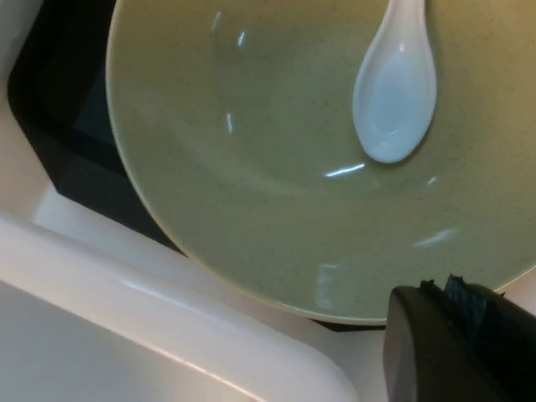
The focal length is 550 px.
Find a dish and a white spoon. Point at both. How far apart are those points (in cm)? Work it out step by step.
Dish: at (321, 226), depth ~ 28.7 cm
White spoon: at (394, 96), depth ~ 29.3 cm
Offset in the image plane ~ 7.9 cm
Depth offset = 29.3 - 28.7 = 0.6 cm
Straight-line distance = sqrt(offset in the image plane**2 + depth offset**2) = sqrt(7.9**2 + 0.6**2) = 7.9 cm
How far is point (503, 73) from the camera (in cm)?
26.3
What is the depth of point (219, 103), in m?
0.30
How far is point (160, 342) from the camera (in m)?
0.18
